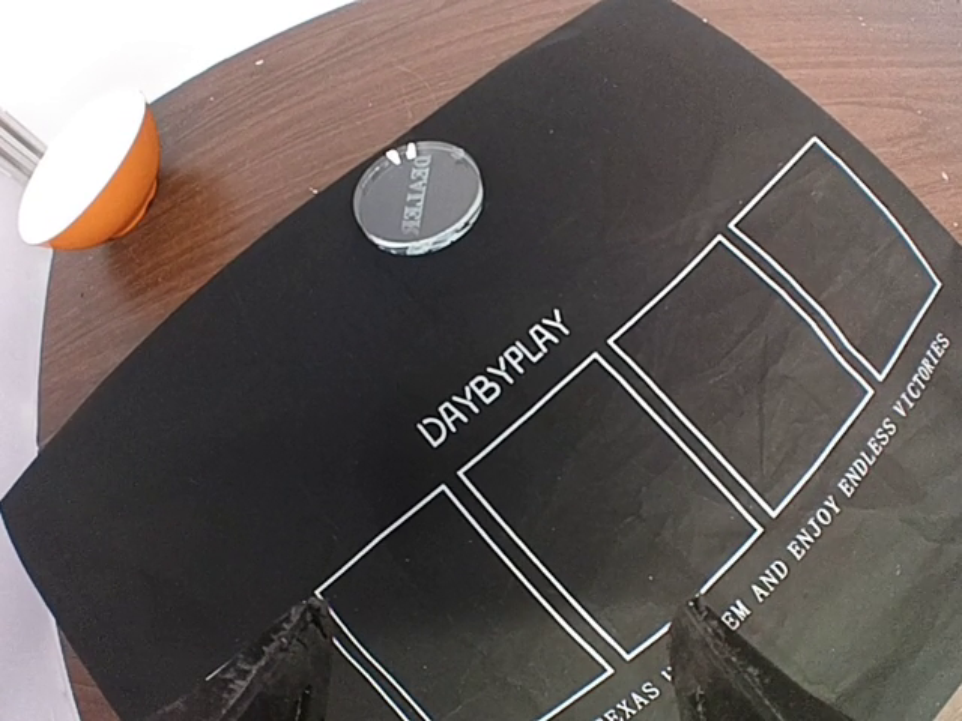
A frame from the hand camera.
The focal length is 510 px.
forward reach from the jaw tips to the orange bowl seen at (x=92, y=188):
16.6 centimetres
the orange bowl left/right of gripper:
left
vertical aim offset for the orange bowl, gripper frame:
up 9.4 centimetres
